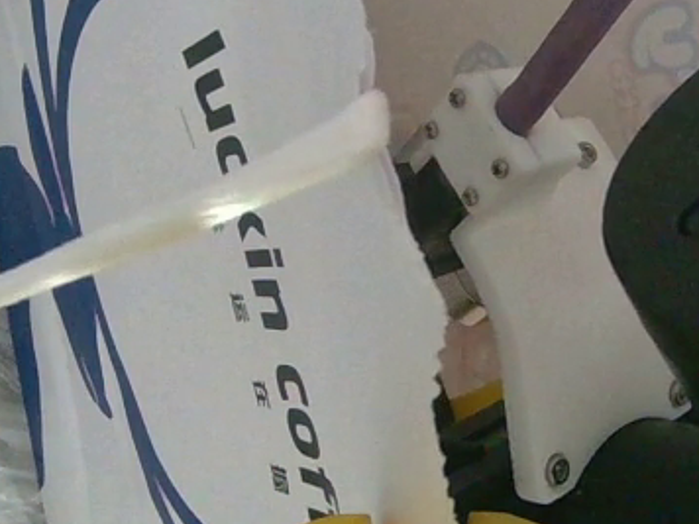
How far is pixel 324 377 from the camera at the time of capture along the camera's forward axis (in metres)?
0.10

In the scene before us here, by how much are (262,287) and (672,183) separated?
0.201 ft

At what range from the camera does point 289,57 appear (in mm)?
95

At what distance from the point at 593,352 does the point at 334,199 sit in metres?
0.07

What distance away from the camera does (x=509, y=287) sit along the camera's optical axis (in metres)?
0.14

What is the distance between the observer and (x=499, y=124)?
13.6 cm

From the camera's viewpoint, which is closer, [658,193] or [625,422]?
[658,193]

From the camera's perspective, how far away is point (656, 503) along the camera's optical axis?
0.13 metres

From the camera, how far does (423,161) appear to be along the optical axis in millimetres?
147

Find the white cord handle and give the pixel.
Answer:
(65, 258)

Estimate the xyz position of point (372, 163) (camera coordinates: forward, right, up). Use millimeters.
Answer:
(83, 3, 11)

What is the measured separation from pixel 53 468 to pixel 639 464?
0.23 metres

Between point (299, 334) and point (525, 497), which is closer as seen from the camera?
point (299, 334)

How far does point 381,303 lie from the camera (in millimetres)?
85

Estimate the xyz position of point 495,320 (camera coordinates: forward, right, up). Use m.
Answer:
(0.136, 0.026, -0.011)

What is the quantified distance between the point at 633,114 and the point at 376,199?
189 mm

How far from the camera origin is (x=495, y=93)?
138 mm

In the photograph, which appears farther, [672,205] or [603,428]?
[603,428]
